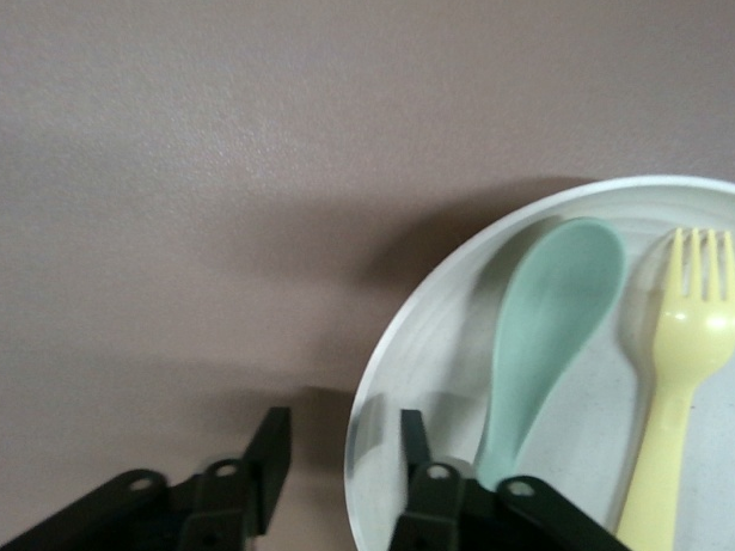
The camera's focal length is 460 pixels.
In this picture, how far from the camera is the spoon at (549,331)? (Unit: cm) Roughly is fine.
16 cm
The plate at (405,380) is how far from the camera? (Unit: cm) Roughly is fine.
17 cm
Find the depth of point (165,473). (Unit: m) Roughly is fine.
0.18 m
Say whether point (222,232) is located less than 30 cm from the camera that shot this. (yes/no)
yes
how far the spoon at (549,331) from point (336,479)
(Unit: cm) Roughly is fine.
10 cm
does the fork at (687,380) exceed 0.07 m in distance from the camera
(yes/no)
yes
